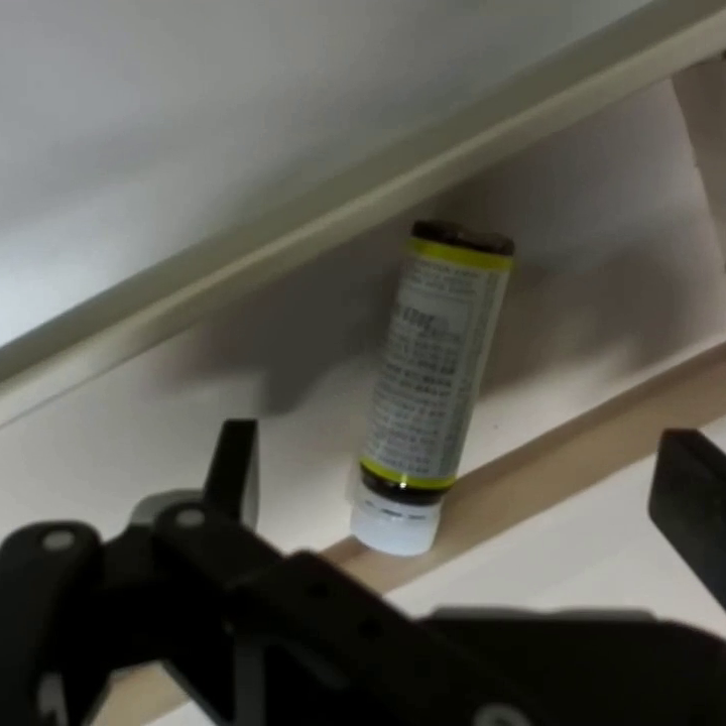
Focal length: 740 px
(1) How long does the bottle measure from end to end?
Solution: 8 centimeters
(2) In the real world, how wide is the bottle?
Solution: 2 centimeters
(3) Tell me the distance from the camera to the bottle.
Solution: 16 centimeters
